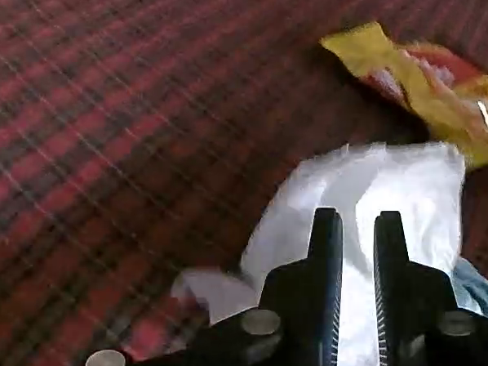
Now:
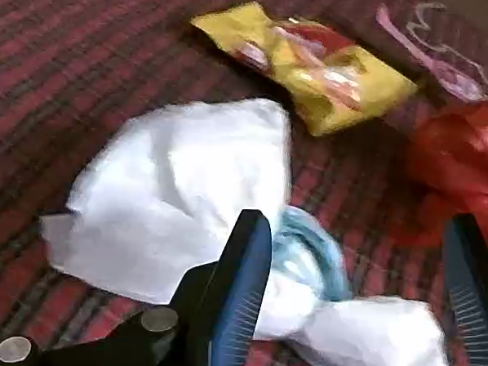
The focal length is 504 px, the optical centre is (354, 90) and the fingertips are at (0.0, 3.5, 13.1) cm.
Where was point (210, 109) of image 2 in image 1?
[393, 155]
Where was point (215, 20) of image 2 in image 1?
[340, 40]
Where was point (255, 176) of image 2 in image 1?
[434, 225]
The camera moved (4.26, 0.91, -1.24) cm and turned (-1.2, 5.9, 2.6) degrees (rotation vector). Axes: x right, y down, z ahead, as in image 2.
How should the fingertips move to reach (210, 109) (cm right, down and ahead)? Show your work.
In image 1: (393, 155)
Lens distortion: small
Corrected for the turn = (393, 155) rotated by (1.2, -5.9, -2.6) degrees = (344, 143)
Shift in x = 344 - 210 = 134 px
Pixels from centre = 344 - 354 = -10 px
Depth = (focal length * move right - pixels from centre * move ahead) / shift = (504 * 4.26 - (-10) * (-1.24)) / 134 = (2147.04 - 12.4) / 134 = 2134.64 / 134 = 15.9 cm
Right of the camera = (x - centre x) * depth / focal length = (210 - 354) * 15.9 / 504 = -4.5 cm
Down from the camera = (y - centre y) * depth / focal length = (109 - 90) * 15.9 / 504 = 0.6 cm
Offset = (right, down, depth) - fingertips = (-4.5, 0.6, 15.9) - (0.0, 3.5, 13.1) = (-4.5, -2.9, 2.8) cm
Between the fingers? no
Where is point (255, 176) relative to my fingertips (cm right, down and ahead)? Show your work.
In image 1: (434, 225)
Lens distortion: small
Corrected for the turn = (434, 225) rotated by (1.2, -5.9, -2.6) degrees = (387, 210)
Shift in x = 387 - 255 = 132 px
Pixels from centre = 387 - 354 = 33 px
Depth = (focal length * move right - pixels from centre * move ahead) / shift = (504 * 4.26 - 33 * (-1.24)) / 132 = (2147.04 - (-40.92)) / 132 = 2187.96 / 132 = 16.6 cm
Right of the camera ≈ -3.4 cm
Down from the camera ≈ 2.9 cm
Offset = (right, down, depth) - fingertips = (-3.4, 2.9, 16.6) - (0.0, 3.5, 13.1) = (-3.4, -0.6, 3.5) cm
Between the fingers? no
